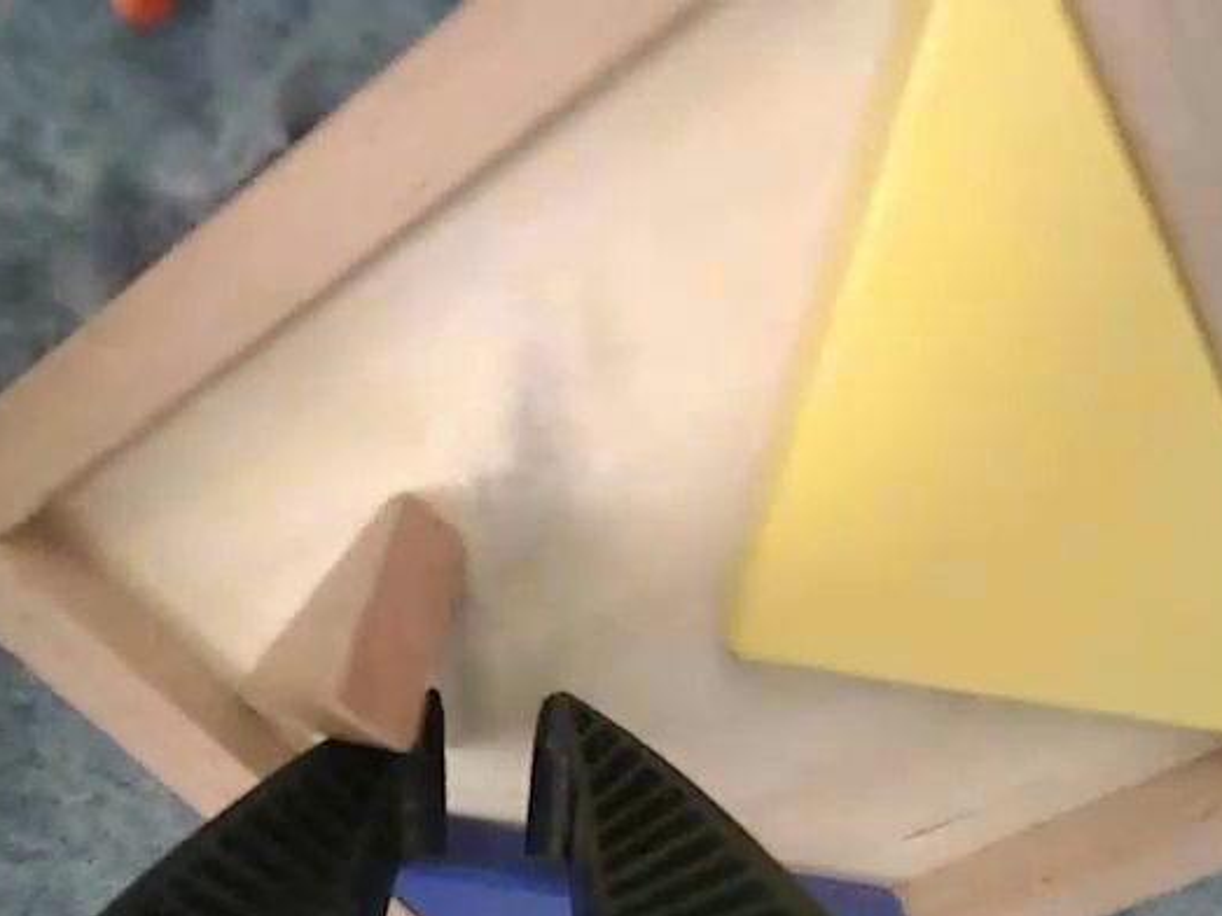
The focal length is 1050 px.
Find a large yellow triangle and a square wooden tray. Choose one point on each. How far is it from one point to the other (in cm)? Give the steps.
Large yellow triangle: pixel (1005, 515), depth ≈ 10.1 cm
Square wooden tray: pixel (517, 290), depth ≈ 9.9 cm
Difference across the image ≈ 5.1 cm
Depth difference = 10.1 - 9.9 = 0.2 cm
Total distance = √(difference across the image² + depth difference²) = √(5.1² + 0.2²) = 5.1 cm
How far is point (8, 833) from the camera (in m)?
0.139
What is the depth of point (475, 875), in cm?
12.9
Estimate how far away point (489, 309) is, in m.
0.100
